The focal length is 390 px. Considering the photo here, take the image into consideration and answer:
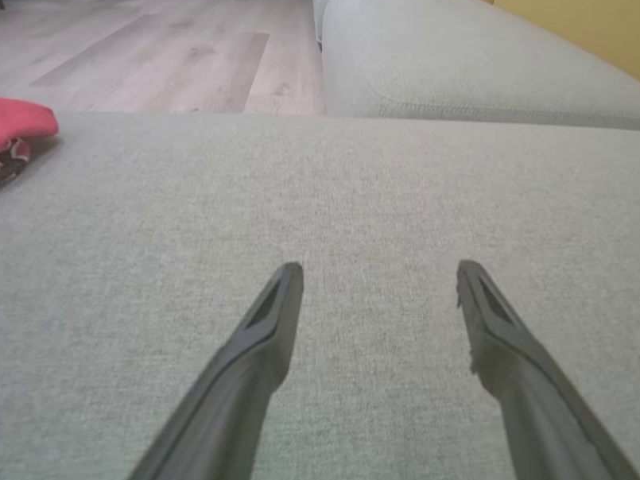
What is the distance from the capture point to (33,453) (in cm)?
13.6

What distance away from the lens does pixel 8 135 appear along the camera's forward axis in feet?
0.853

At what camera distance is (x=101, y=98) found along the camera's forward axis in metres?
1.348

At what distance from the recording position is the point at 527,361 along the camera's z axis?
2.68 inches

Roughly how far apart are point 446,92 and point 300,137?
0.311m

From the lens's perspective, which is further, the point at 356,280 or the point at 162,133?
the point at 162,133

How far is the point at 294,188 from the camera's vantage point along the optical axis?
248 mm

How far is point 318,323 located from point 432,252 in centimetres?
7.4

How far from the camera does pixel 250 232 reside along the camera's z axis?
216 millimetres

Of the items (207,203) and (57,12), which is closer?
(207,203)

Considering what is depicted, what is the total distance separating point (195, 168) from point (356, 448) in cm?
20.7

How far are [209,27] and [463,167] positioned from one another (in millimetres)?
2284

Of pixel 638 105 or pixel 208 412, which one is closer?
pixel 208 412

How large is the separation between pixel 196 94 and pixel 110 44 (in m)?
0.753

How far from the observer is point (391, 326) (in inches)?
6.56

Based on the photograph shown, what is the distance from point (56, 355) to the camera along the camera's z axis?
0.163 m

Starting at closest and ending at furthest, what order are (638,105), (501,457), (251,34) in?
(501,457) < (638,105) < (251,34)

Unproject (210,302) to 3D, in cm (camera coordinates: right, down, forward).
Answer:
(-4.7, 2.8, 18.0)

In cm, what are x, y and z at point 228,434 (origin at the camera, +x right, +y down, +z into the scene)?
(-1.5, 3.2, 6.6)

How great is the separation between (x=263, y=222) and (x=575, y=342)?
0.167 m

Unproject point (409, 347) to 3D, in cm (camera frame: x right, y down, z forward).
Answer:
(3.8, 4.5, 15.9)

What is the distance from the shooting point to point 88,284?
0.190 m

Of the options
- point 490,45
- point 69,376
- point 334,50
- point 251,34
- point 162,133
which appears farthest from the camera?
point 251,34
